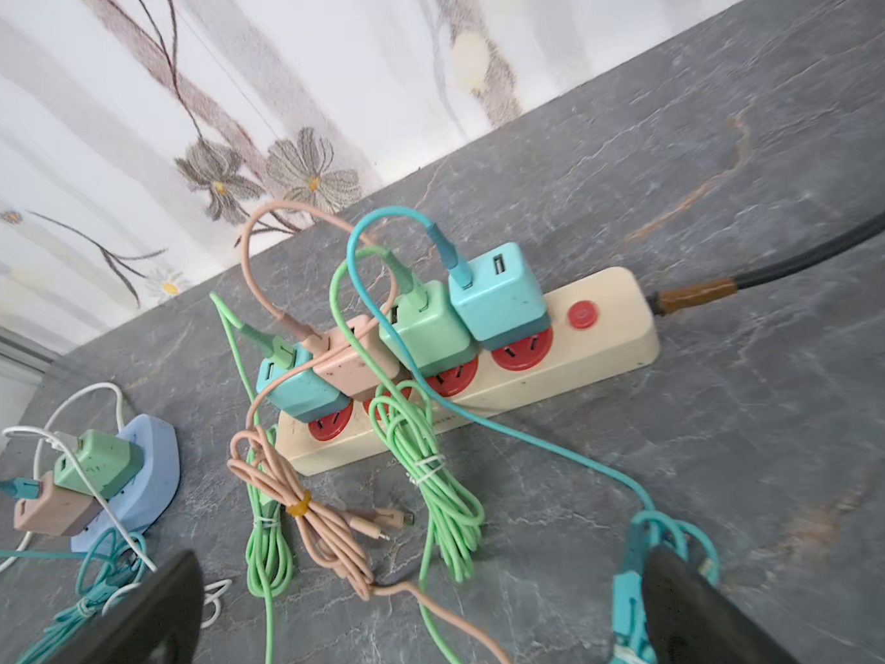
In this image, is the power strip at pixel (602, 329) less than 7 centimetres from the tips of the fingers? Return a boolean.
false

